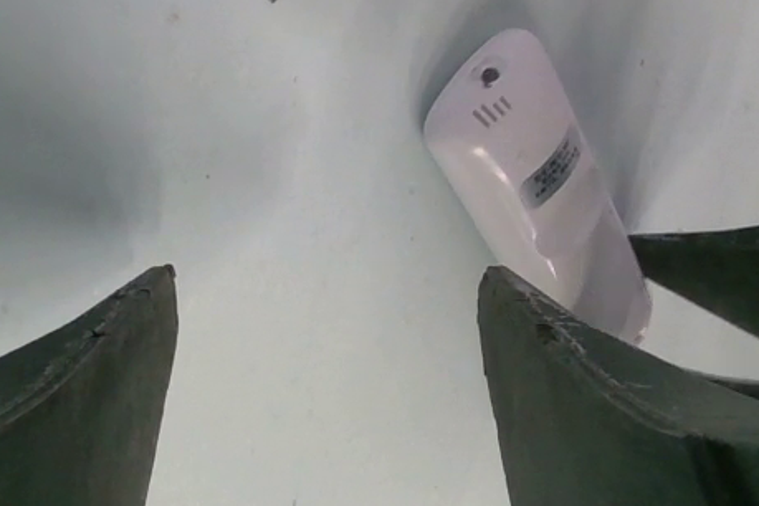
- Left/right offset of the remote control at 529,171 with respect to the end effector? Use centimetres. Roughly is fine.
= right 6
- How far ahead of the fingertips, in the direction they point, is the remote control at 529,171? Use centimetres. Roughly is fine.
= 5
